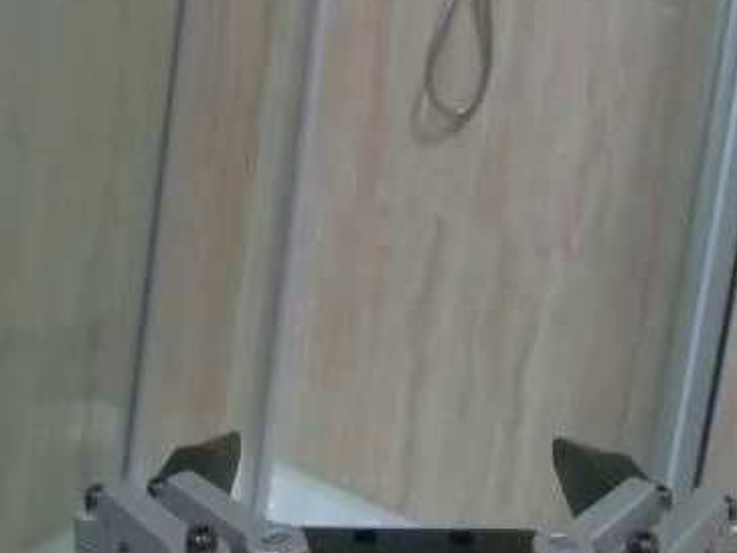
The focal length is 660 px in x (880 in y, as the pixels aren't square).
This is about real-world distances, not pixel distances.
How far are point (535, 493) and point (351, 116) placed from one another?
605 mm

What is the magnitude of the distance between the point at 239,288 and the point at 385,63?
43.2 cm

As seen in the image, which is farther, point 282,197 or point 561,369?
point 561,369

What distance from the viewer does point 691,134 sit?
3.364 feet

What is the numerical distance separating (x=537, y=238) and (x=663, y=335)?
234 mm

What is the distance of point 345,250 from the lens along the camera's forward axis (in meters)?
1.252

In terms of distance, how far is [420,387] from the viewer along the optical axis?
1.218 meters

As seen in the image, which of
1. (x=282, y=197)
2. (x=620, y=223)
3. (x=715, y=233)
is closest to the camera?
(x=282, y=197)

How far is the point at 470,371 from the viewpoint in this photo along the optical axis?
119.1 centimetres

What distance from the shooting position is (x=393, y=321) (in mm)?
1229

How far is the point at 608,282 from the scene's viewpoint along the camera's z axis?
1119 millimetres

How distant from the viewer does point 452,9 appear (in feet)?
3.867

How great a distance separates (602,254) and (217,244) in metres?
0.679

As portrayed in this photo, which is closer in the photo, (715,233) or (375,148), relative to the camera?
(715,233)

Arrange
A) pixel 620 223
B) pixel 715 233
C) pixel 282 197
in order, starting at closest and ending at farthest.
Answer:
pixel 282 197 < pixel 715 233 < pixel 620 223

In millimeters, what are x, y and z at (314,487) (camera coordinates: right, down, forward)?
(-101, 300, 1286)

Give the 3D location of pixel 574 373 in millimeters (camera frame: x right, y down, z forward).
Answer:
(351, 122, 1139)

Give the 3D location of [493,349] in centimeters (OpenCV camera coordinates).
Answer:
(22.1, 9.4, 117.8)

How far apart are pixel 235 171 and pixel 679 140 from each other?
0.774m

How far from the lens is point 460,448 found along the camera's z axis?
3.940 feet

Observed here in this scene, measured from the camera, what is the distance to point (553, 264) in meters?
1.143

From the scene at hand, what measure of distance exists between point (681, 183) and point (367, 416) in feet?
2.027
